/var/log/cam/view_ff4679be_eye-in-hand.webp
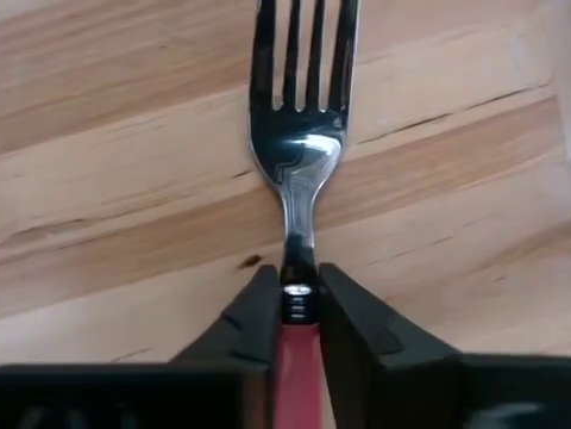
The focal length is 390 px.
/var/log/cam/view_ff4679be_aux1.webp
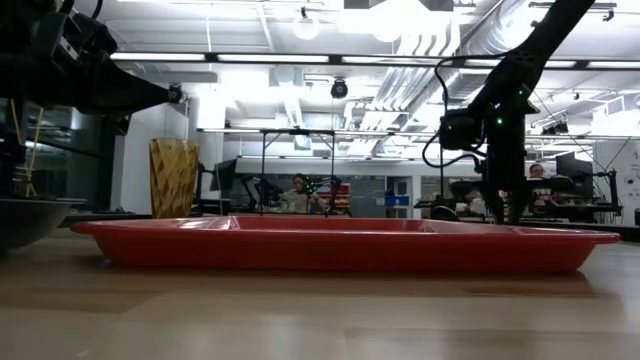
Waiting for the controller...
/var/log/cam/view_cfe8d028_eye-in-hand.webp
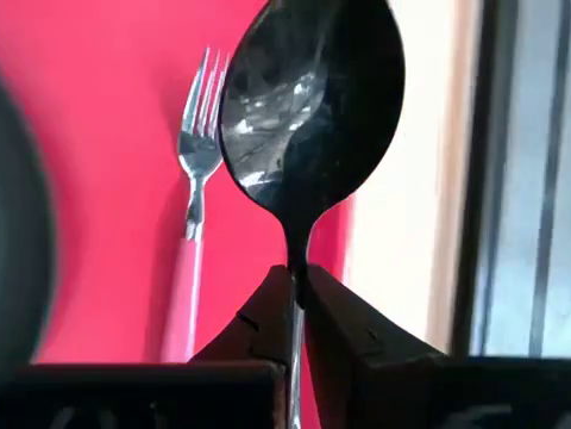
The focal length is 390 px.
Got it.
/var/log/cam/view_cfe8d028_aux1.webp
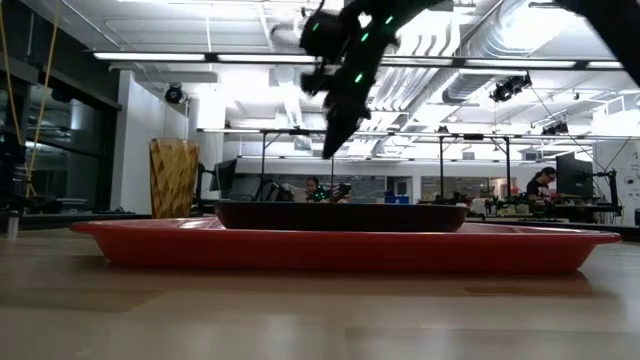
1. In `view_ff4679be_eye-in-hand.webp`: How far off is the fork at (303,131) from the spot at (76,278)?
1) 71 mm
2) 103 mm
1)
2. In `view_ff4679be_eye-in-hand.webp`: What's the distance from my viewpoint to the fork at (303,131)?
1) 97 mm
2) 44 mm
1)
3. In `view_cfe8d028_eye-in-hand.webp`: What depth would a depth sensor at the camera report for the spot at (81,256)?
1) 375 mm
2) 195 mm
2)
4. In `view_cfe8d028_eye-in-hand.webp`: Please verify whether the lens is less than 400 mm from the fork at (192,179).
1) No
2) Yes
2)
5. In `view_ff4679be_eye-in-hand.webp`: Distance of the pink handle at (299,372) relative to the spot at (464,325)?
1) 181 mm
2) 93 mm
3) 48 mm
3)
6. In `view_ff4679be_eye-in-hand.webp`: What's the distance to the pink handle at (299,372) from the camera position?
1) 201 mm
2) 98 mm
2)
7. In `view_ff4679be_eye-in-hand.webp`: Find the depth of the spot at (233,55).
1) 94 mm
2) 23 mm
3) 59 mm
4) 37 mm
1)
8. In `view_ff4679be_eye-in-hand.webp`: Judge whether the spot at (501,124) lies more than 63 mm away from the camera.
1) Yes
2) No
1)
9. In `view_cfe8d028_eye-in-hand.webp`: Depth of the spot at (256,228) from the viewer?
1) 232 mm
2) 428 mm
1)
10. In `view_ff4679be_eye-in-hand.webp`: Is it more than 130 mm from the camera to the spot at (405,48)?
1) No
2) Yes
1)
